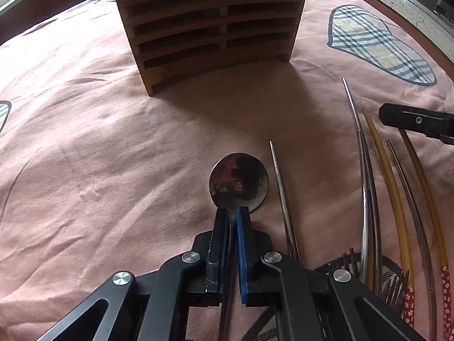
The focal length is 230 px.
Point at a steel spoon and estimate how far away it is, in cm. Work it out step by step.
Location: (239, 181)
Opposite edges: (209, 192), (267, 175)
Size in the image = sqrt((267 - 209)^2 + (192 - 175)^2) = 60 px
Real size ≈ 3.5 cm
Distance from the camera = focal length * real size / size in the image = 230 * 3.5 / 60 = 13.4 cm
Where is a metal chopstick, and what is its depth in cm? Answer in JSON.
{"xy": [282, 190], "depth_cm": 13.2}
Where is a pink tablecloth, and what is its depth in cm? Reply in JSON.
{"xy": [76, 144], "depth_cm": 14.5}
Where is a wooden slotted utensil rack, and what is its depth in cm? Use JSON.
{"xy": [209, 3], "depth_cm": 12.8}
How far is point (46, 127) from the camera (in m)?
0.153
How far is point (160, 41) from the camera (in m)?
0.141
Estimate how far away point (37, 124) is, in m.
0.155
